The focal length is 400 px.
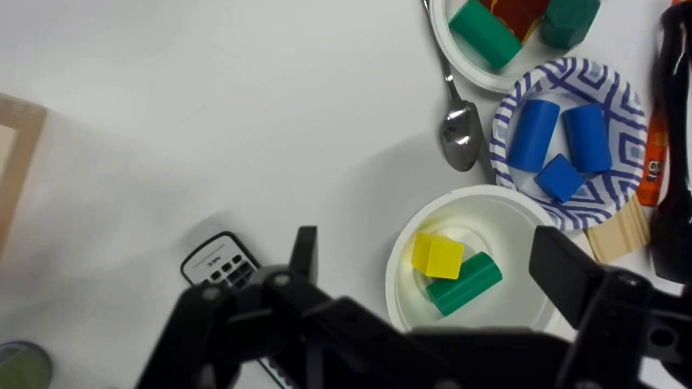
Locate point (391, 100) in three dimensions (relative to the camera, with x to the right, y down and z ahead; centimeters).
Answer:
(3.8, -8.5, 35.2)

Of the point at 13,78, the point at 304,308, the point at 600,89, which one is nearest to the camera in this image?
the point at 304,308

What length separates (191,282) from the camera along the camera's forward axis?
313mm

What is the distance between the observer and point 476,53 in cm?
35.5

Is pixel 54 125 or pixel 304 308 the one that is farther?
pixel 54 125

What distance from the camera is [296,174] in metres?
0.342

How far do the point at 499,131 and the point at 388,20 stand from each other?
0.135 m

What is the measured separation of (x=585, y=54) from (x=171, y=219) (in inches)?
15.97

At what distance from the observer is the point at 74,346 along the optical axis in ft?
1.054

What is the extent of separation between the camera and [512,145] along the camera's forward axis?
13.98 inches

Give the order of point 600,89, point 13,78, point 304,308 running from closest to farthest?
point 304,308 → point 13,78 → point 600,89

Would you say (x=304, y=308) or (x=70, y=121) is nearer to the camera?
(x=304, y=308)

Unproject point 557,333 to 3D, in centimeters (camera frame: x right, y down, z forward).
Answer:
(20.8, 13.7, 39.6)

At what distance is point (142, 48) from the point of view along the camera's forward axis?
0.316 metres

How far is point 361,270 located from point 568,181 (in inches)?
7.99

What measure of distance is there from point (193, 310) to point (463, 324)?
32.8 cm

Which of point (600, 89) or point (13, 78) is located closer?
point (13, 78)

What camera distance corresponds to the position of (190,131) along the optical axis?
325 mm

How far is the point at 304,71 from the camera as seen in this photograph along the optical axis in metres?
0.338

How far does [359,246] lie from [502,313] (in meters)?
0.157

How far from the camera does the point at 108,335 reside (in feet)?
1.064

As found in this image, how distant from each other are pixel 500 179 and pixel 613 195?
11.0 centimetres

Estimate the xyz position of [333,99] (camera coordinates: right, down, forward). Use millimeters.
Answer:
(-14, -84, 343)
